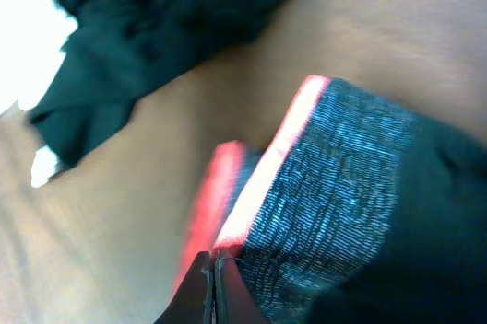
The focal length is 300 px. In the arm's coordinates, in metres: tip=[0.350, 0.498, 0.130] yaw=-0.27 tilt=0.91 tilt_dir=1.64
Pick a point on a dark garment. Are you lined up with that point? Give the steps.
Dark garment: at (412, 230)
Spot straight below the gripper: (290, 284)
Offset right in the picture: about 0.079 m
Offset up in the picture: about 0.029 m
Picture right, in the arm's axes = (cos(yaw), sin(yaw)) = (cos(-0.27), sin(-0.27)) = (0.964, -0.267)
Picture up, in the arm's axes = (-sin(yaw), cos(yaw)) = (0.267, 0.964)
Move = offset right * picture right + offset up * picture up = 0.079 * (0.964, -0.267) + 0.029 * (0.267, 0.964) = (0.084, 0.007) m
New position = tip + move = (0.350, 0.498) + (0.084, 0.007) = (0.434, 0.505) m
Length of the move = sqrt(0.084^2 + 0.007^2) = 0.084 m
Lined up (within 0.02 m)? 0.084 >= 0.02, so no
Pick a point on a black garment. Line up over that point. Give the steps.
Black garment: at (139, 41)
Spot straight below the gripper: (290, 284)
Offset right in the picture: about -0.127 m
Offset up in the picture: about 0.238 m
Picture right, in the arm's axes = (cos(yaw), sin(yaw)) = (cos(-0.27), sin(-0.27)) = (0.964, -0.267)
Picture up, in the arm's axes = (-sin(yaw), cos(yaw)) = (0.267, 0.964)
Move = offset right * picture right + offset up * picture up = -0.127 * (0.964, -0.267) + 0.238 * (0.267, 0.964) = (-0.059, 0.263) m
New position = tip + move = (0.350, 0.498) + (-0.059, 0.263) = (0.291, 0.761) m
Length of the move = sqrt((-0.059)^2 + 0.263^2) = 0.270 m
Lined up before moving (within 0.02 m)? 0.270 >= 0.02, so no
